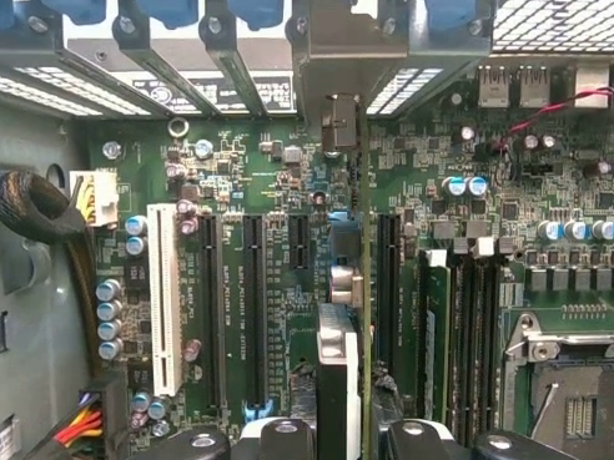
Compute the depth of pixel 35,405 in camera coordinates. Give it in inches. Close to 8 inches.
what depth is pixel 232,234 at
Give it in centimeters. Its depth is about 23 centimeters.
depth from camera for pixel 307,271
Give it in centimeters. About 23 centimeters.
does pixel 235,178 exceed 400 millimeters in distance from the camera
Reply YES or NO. NO.
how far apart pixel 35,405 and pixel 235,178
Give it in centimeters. Roughly 12 centimeters in a straight line.
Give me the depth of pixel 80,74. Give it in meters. The depth is 0.14 meters.
